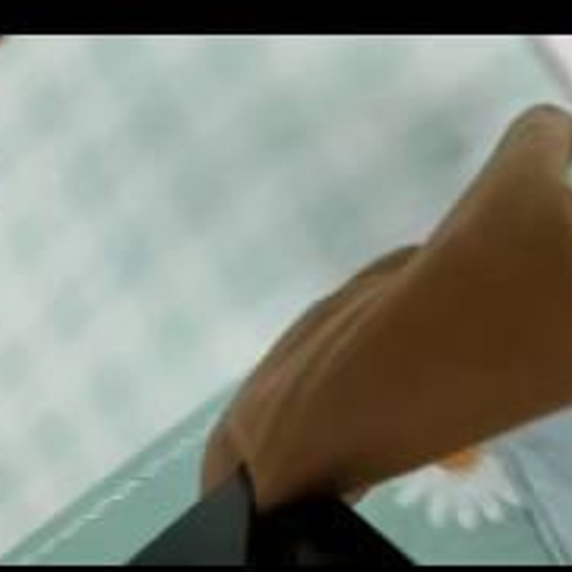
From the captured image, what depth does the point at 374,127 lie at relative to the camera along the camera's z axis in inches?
21.45

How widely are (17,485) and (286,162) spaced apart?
0.394m

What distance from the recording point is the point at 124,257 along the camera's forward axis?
626mm

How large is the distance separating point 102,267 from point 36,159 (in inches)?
4.81

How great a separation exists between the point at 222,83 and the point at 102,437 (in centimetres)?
32.1

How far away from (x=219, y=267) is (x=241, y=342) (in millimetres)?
65

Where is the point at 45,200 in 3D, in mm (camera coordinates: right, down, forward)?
(-218, -77, 658)

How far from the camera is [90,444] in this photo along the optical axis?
640 millimetres

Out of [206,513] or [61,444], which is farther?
[61,444]

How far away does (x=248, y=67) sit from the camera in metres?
0.582

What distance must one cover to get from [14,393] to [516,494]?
0.451 metres

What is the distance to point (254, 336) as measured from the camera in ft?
1.908

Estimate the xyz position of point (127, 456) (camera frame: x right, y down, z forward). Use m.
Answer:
(-0.140, 0.151, 0.626)

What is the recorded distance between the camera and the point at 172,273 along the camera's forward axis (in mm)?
608

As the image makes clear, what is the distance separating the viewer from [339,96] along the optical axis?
1.819ft

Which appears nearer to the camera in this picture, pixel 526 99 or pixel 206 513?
pixel 206 513

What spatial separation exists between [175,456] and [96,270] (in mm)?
178

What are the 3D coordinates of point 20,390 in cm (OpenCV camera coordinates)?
(-24.9, 9.8, 66.6)

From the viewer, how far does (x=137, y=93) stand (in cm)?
62.5

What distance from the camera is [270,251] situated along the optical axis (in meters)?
0.577

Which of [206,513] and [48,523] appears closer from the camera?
[206,513]
